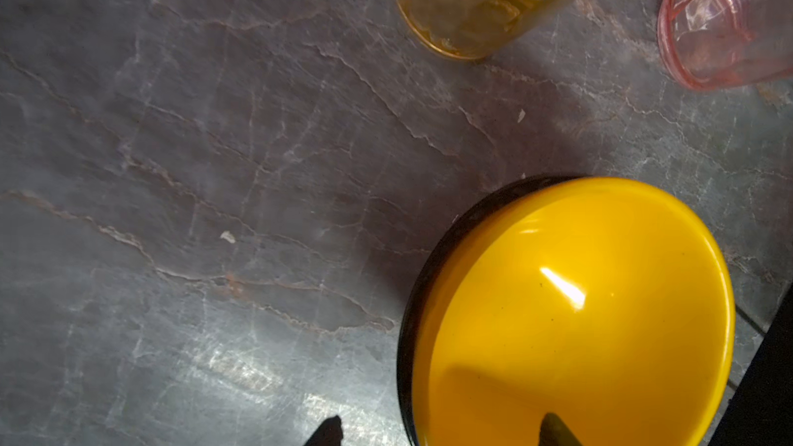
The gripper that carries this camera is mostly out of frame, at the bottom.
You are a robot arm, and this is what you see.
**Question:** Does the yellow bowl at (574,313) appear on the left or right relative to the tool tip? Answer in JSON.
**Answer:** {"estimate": "right"}

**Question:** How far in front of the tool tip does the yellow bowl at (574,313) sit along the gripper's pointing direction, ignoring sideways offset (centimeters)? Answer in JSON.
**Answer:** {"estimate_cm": 5.6}

